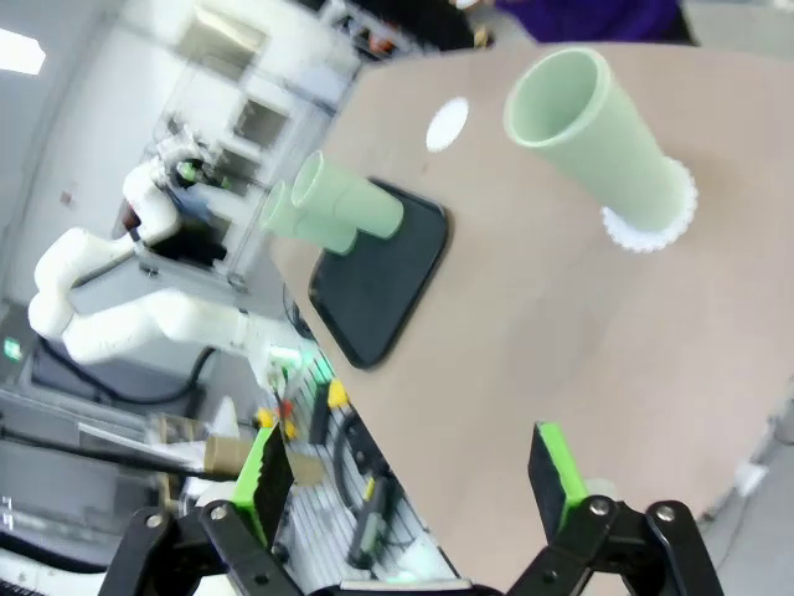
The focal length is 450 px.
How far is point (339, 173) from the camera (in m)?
0.614
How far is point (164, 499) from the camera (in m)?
2.519
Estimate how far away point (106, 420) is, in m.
3.192
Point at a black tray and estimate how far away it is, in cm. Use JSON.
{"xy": [365, 292], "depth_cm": 71.1}
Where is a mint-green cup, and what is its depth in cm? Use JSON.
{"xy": [326, 189], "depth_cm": 60.8}
